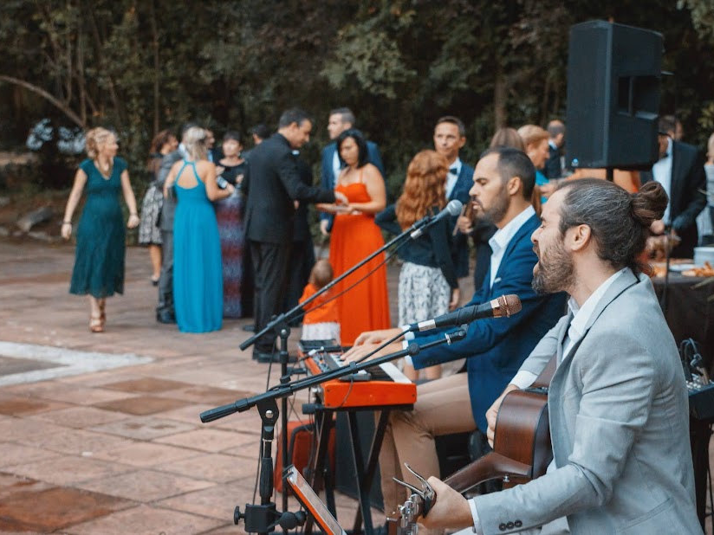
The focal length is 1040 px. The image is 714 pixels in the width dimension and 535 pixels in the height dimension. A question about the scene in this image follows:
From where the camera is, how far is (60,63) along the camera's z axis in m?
20.6

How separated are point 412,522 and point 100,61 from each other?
766 inches

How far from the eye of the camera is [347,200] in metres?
8.26

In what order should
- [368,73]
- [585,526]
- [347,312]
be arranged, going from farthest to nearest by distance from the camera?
[368,73] > [347,312] > [585,526]

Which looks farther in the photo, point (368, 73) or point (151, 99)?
point (151, 99)

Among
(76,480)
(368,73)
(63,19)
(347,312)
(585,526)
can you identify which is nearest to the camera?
(585,526)

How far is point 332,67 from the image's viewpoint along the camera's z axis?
50.9 ft

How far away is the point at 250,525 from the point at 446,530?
75.9 inches

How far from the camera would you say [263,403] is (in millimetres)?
2902

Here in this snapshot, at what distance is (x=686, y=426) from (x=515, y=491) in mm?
466

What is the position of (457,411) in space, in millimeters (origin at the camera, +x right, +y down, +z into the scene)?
(416, 594, 4288)

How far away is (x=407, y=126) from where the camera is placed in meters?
17.7

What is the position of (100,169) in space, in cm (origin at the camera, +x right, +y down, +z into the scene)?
(-242, -93, 989)

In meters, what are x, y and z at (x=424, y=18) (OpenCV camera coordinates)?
(1.00, -3.71, 15.52)

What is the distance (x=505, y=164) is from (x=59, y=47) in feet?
58.5

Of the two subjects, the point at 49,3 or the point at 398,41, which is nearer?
the point at 398,41

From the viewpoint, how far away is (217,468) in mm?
5548

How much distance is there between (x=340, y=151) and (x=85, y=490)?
12.6ft

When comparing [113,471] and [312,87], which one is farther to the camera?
[312,87]

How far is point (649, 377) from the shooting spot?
2.44m

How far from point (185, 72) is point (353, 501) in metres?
16.0

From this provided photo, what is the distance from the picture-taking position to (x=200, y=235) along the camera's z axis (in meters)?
10.2

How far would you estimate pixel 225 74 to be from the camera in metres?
18.8
